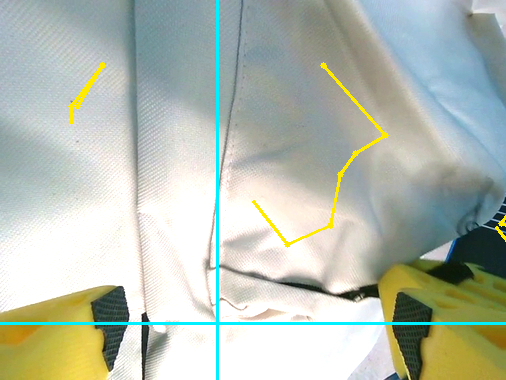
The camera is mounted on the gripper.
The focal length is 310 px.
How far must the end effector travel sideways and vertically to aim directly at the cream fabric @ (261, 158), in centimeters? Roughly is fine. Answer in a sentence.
For a straight-on approach to the cream fabric @ (261, 158), shift the end effector 0cm right and 3cm up.
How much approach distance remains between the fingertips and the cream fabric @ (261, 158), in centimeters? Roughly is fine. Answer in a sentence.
Moving straight along its axis, the tool tip reaches the level of the cream fabric @ (261, 158) after 5cm.
